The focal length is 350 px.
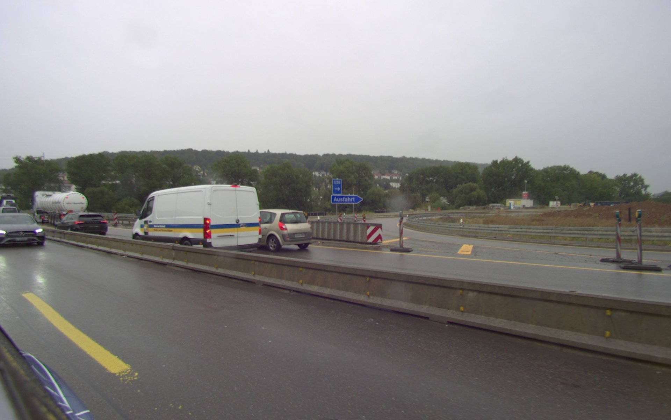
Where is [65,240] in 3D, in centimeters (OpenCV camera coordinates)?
(-1334, 153, 1754)

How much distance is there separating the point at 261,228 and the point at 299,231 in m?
2.71

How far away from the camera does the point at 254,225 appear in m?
9.94

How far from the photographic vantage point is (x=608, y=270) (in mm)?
8566

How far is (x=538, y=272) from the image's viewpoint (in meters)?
8.37

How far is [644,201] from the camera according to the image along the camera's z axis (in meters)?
61.9

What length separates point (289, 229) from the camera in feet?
41.7

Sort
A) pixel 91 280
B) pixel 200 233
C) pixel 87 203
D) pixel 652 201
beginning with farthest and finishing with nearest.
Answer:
1. pixel 652 201
2. pixel 87 203
3. pixel 200 233
4. pixel 91 280

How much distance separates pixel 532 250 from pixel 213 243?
12516 millimetres

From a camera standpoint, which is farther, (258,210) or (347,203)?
(347,203)

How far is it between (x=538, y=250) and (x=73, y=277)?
623 inches

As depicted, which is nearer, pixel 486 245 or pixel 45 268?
pixel 45 268

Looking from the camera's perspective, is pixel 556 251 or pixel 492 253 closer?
pixel 492 253

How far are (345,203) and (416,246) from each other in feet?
21.2

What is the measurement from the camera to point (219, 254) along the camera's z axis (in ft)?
27.3

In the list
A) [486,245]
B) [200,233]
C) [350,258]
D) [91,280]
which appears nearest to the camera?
[91,280]

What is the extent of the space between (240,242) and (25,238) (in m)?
14.0

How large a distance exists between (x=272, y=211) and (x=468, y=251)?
7.61m

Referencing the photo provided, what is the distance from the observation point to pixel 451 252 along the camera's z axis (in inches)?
504

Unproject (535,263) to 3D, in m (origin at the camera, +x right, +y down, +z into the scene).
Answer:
(5.77, 1.50, 9.80)

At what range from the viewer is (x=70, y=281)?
308 inches

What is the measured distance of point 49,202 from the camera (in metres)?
37.7

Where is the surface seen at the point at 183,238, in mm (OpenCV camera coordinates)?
(-4400, 870, 10462)
